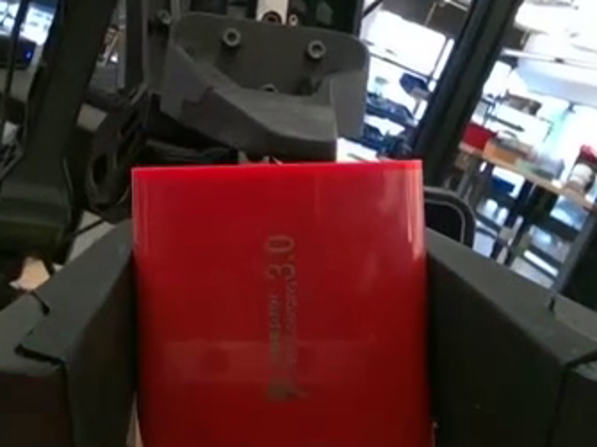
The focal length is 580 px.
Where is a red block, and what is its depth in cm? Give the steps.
Pixel: (280, 305)
Edges: (136, 315), (426, 307)
Apparent span = √((426 − 136)² + (315 − 307)²) = 290 px
True span ≈ 4.3 cm
Distance from the camera = focal length × true span ÷ apparent span = 580 × 4.3 ÷ 290 = 8.6 cm
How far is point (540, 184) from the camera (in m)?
4.400
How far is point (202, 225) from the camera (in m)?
0.084
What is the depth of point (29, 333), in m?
0.064
